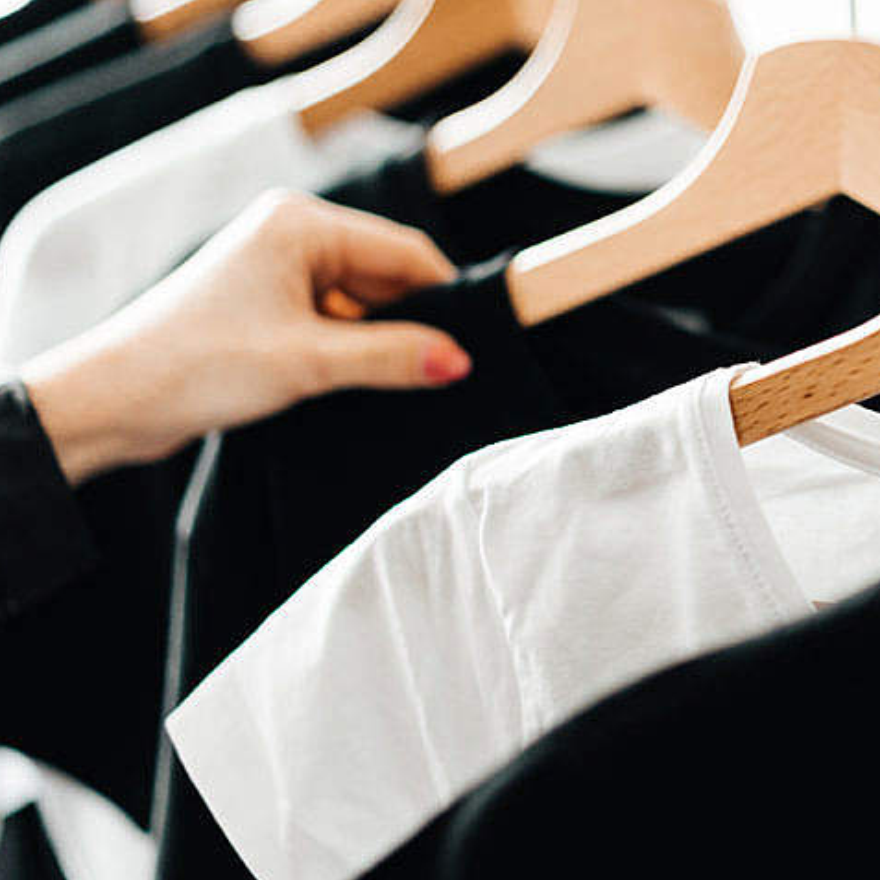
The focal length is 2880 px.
What is the distance between the camera and the t-shirt sleeve at x=358, y=701?
[a] 1.21 metres
[b] 2.46 metres
[c] 5.02 metres

[a]

Depth of the spot at pixel x=784, y=748 from the viewer?
[a] 1.73 metres
[b] 1.03 metres

[b]

Which is the more distant of the spot at pixel x=371, y=674 and the spot at pixel x=338, y=262?
[a] the spot at pixel x=338, y=262
[b] the spot at pixel x=371, y=674

[a]

I'd like the distance from the camera to the spot at pixel x=362, y=630.
[a] 1.21 metres
[b] 2.51 metres

[a]

Can you estimate how far the t-shirt sleeve at x=358, y=701 is from the spot at pixel x=784, y=748?
[a] 0.25 metres
[b] 0.15 metres
[c] 0.70 metres
[d] 0.42 metres

[a]

Any idea how far the spot at pixel x=371, y=674 is from the spot at pixel x=338, y=262?
[a] 0.27 metres
[b] 0.07 metres
[c] 0.13 metres

[a]

